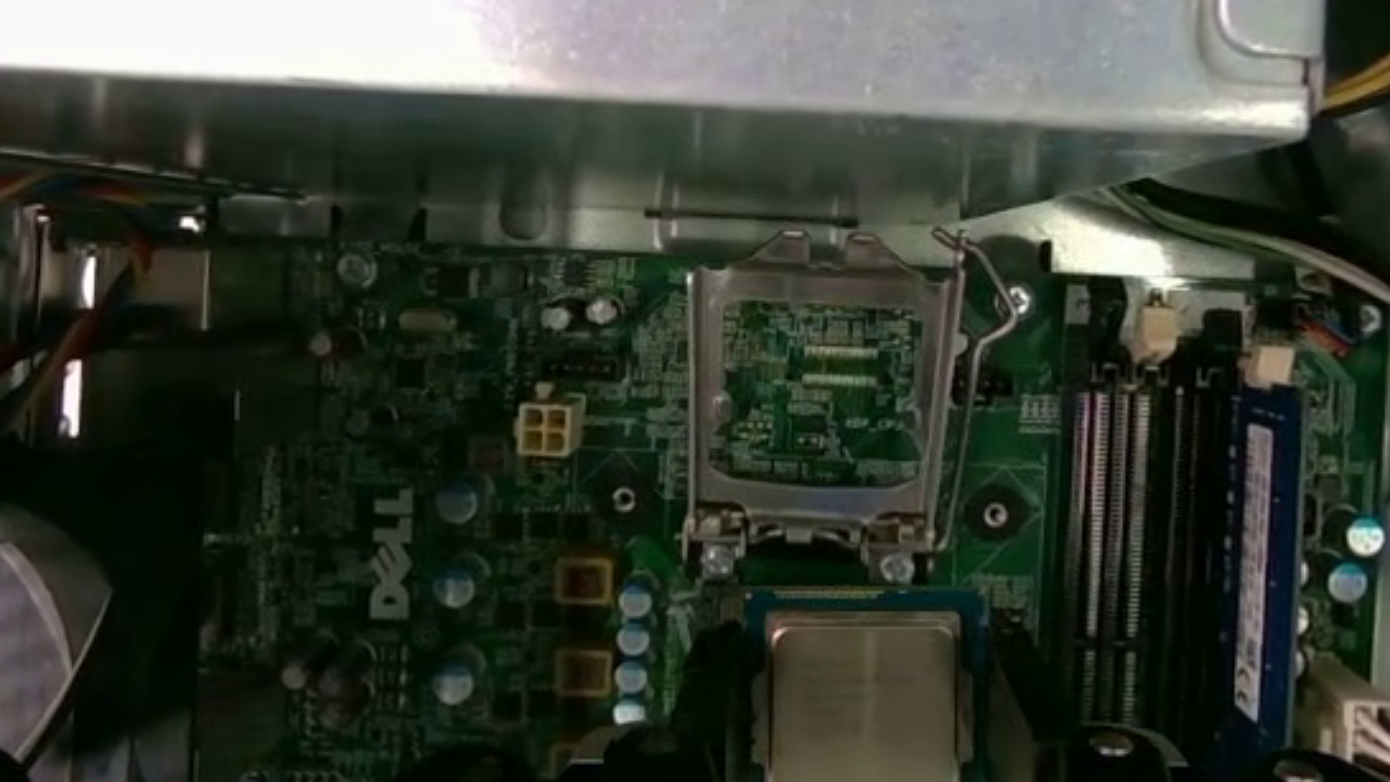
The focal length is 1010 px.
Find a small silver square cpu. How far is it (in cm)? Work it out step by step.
Pixel: (861, 683)
Opposite edges: (765, 718), (961, 718)
Span in the image = 961 - 765 = 196 px
Actual span ≈ 3.0 cm
Distance from the camera = focal length * actual span / span in the image = 1010 * 3.0 / 196 = 15.5 cm
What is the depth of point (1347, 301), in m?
0.20
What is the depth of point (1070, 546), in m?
0.21
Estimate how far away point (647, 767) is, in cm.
10.3
